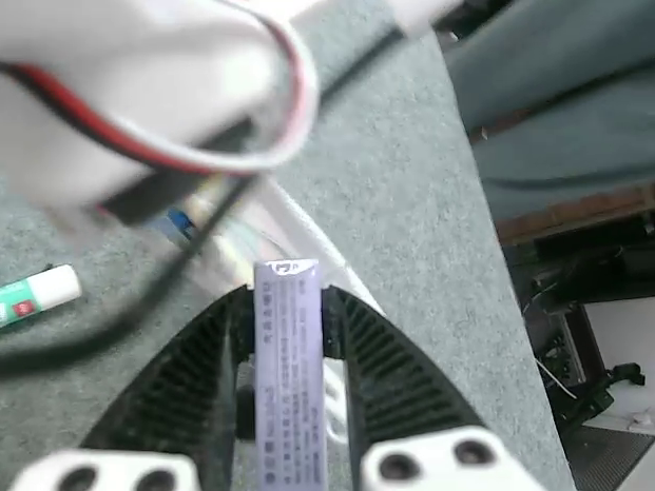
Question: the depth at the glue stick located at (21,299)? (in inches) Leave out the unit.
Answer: 9.7

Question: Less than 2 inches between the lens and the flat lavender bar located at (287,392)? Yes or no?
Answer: No

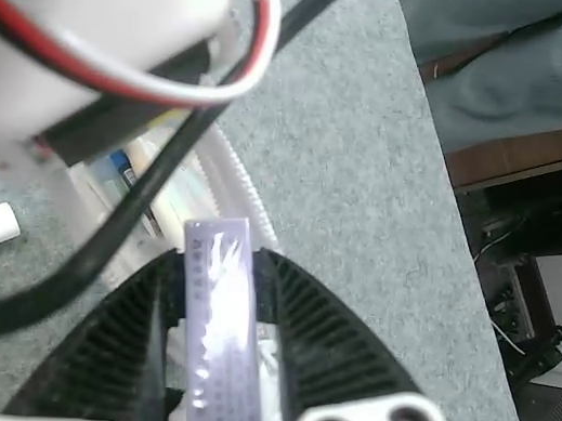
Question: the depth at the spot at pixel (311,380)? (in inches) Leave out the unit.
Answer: 3.6

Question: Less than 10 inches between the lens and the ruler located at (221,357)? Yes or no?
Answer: Yes

